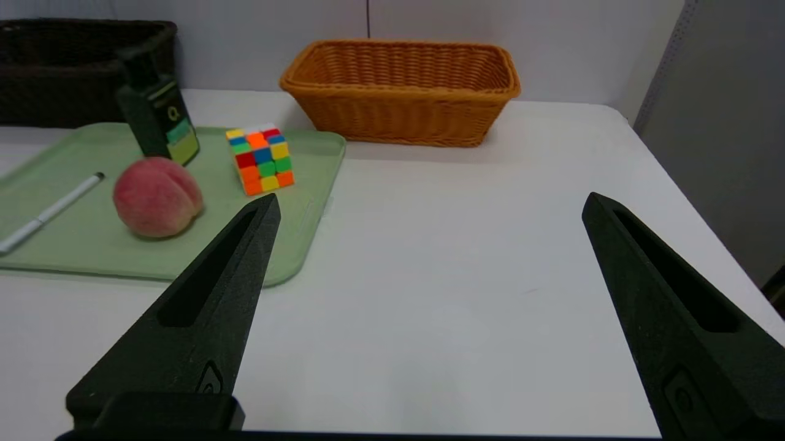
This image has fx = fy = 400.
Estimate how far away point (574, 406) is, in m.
0.264
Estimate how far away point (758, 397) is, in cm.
6.0
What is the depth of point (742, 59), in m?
0.644
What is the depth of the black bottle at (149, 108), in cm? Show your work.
Actual size ~ 6.5 cm
Edges: (126, 119), (181, 94)
Size in pixels = sqrt((181 - 126)**2 + (119 - 94)**2) = 60 px
Depth = focal length * actual size / size in pixels = 400 * 6.5 / 60 = 43.3 cm
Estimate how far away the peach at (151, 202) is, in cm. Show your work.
Actual size ~ 7.1 cm
Edges: (128, 226), (185, 169)
Size in pixels = sqrt((185 - 128)**2 + (226 - 169)**2) = 81 px
Depth = focal length * actual size / size in pixels = 400 * 7.1 / 81 = 35.1 cm
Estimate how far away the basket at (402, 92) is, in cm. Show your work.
Actual size ~ 26.7 cm
Edges: (282, 88), (514, 97)
Size in pixels = sqrt((514 - 282)**2 + (97 - 88)**2) = 232 px
Depth = focal length * actual size / size in pixels = 400 * 26.7 / 232 = 46.0 cm
